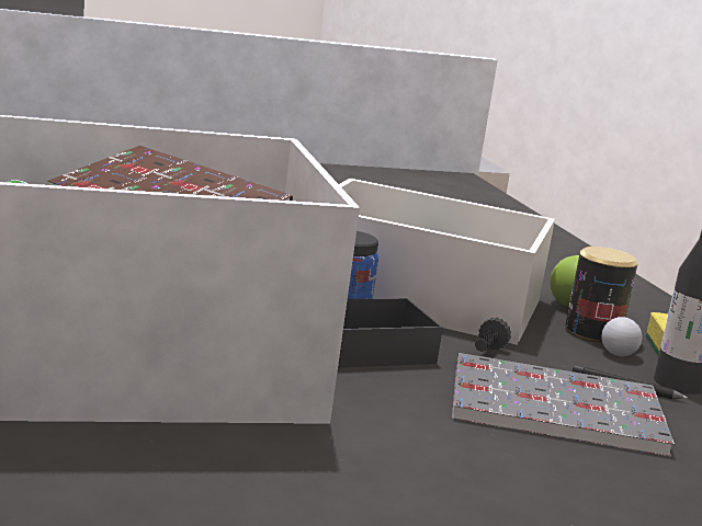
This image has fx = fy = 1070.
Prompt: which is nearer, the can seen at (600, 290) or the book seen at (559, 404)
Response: book

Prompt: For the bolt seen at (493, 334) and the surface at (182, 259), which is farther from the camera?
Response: bolt seen at (493, 334)

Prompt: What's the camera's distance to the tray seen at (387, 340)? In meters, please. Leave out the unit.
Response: 1.20

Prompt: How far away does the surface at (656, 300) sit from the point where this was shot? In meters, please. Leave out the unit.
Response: 1.59

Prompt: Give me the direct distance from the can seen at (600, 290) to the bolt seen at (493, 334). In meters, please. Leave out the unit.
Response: 0.17

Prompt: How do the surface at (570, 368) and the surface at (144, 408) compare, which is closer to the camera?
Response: surface at (144, 408)

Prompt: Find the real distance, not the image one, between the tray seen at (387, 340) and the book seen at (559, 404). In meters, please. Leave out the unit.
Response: 0.20

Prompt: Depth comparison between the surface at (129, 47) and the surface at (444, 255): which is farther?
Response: surface at (129, 47)

